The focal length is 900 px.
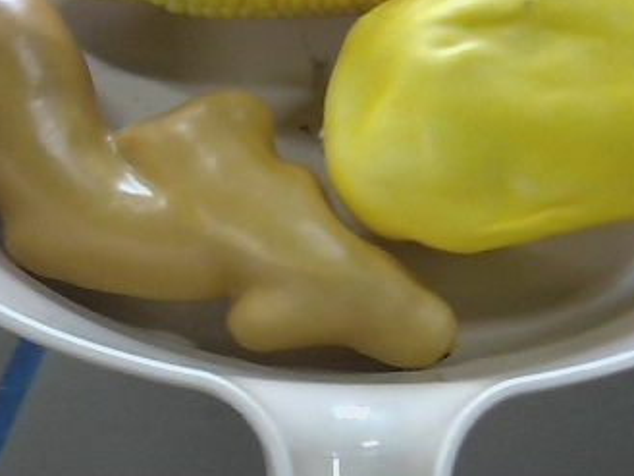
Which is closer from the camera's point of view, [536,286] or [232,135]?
[232,135]

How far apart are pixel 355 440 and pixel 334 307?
0.045m

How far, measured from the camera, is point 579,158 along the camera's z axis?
171 millimetres

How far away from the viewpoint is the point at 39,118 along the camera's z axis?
179mm

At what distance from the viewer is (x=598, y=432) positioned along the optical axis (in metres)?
0.296

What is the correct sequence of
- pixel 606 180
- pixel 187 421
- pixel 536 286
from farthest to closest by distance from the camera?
pixel 187 421 → pixel 536 286 → pixel 606 180

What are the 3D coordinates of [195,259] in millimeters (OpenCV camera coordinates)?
(-24, 4, 177)

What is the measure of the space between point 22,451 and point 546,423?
17.5cm

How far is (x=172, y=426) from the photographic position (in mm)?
295

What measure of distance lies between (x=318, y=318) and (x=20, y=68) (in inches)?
3.02

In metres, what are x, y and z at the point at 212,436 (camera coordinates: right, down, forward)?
(-0.035, 0.066, 0.294)

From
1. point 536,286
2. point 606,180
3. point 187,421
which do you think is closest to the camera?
point 606,180

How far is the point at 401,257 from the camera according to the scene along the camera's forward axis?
0.202 meters

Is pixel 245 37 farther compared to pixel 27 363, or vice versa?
pixel 27 363

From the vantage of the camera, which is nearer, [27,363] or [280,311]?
[280,311]

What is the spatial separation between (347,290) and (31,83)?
0.074m

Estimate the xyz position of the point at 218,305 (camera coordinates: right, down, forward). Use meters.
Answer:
(-0.022, 0.015, 0.198)

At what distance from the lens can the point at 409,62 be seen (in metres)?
0.172

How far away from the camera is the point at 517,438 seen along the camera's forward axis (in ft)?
0.967

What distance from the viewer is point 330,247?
0.178 m

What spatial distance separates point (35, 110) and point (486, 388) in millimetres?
102

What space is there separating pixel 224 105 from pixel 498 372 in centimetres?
7.7

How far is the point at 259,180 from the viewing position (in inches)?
7.15
